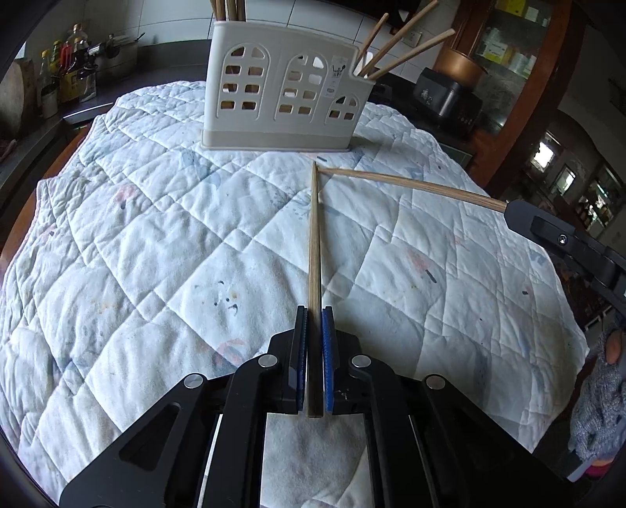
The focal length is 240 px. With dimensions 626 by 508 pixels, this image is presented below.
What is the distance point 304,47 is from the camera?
0.552 feet

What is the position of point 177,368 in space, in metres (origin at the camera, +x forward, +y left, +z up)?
(0.101, 0.073, -0.061)

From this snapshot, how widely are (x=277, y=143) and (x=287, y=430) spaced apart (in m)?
0.27

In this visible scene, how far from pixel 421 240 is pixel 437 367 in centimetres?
12.7

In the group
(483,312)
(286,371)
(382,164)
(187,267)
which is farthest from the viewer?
(382,164)

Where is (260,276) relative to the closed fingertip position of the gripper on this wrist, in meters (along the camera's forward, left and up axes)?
(0.020, 0.035, 0.020)

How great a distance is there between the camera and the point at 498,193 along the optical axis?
981 millimetres

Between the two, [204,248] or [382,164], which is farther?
[382,164]

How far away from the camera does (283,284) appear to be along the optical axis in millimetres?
152

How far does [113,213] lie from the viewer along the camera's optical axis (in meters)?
0.15

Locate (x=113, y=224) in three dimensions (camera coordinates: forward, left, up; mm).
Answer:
(141, 160, 23)

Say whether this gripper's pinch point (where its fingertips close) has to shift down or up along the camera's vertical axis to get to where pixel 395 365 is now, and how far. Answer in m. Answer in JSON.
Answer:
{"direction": "down", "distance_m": 0.036}

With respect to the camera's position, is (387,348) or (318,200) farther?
(318,200)

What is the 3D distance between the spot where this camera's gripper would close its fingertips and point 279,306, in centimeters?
2.4

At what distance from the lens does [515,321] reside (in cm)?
19.0

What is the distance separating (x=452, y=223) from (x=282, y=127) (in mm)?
235

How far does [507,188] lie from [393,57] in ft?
3.09

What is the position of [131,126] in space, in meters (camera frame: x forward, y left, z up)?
(0.239, 0.271, 0.186)

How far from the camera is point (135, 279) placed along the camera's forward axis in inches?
4.85

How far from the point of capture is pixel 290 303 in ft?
0.47

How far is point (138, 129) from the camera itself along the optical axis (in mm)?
235

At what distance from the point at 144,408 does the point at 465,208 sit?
1.386 feet

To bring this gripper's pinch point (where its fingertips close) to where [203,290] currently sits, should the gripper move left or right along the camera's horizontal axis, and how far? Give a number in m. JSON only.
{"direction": "left", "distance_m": 0.068}

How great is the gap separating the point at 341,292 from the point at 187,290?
0.329 ft

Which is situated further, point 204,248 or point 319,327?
point 204,248

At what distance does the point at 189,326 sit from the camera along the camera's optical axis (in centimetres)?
11.8

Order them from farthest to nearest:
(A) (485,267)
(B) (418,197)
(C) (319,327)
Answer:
(B) (418,197) > (A) (485,267) > (C) (319,327)
